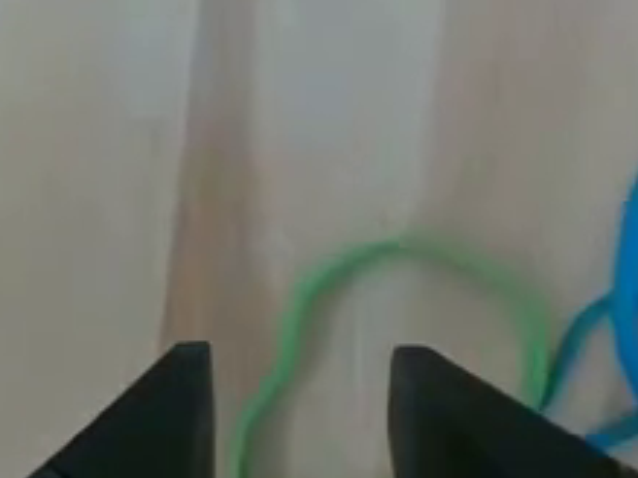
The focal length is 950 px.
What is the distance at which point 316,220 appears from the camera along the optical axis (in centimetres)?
18.1

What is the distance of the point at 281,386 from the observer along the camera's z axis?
0.182 meters

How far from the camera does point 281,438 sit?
0.182 metres

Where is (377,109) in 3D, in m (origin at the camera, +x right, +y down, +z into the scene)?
(0.011, -0.025, 0.181)

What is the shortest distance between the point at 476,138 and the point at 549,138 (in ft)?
0.047

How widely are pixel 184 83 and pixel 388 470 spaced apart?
0.277 feet

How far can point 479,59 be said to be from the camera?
184 millimetres

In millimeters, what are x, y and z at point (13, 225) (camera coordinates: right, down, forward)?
(-57, -2, 171)

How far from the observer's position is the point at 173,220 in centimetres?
17.6

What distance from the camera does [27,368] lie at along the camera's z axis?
6.82 inches

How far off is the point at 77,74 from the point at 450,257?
79 mm

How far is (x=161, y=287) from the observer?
0.177 metres

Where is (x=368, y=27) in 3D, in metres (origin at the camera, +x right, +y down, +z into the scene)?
(0.009, -0.040, 0.180)

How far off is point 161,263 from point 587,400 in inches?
3.45

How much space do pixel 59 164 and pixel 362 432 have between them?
3.04 inches

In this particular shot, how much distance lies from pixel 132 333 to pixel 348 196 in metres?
0.048

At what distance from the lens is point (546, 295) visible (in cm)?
19.0

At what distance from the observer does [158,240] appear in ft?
0.577
